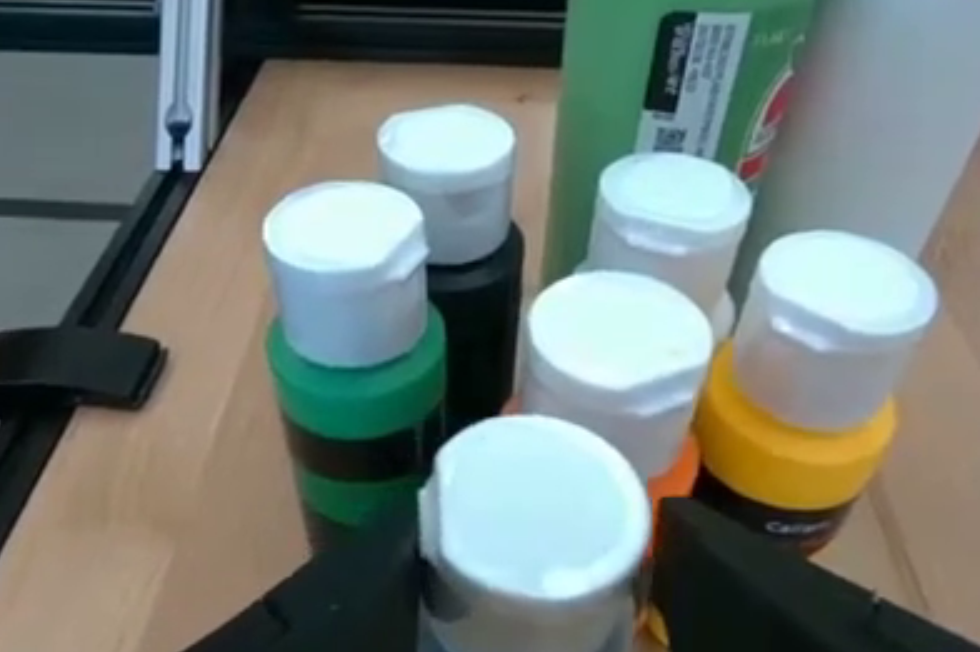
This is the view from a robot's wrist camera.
I'd like to know the width of the white cap at (x=343, y=228).
Answer: about 2.5 cm
